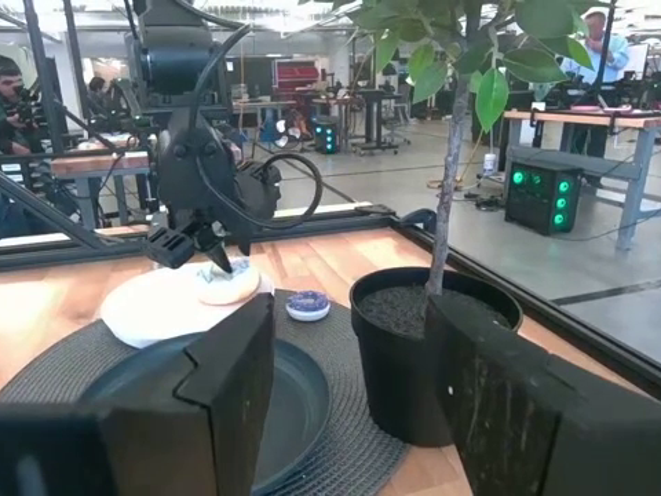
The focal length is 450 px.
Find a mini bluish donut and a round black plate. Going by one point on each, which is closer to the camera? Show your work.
Mini bluish donut: at (309, 305), depth ≈ 50.9 cm
Round black plate: at (296, 420), depth ≈ 33.8 cm
Comparison: 33.8 < 50.9
Answer: round black plate
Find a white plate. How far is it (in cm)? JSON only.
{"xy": [153, 310], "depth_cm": 50.5}
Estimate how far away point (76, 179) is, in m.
1.907
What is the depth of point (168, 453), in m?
0.047
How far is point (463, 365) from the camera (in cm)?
8.4
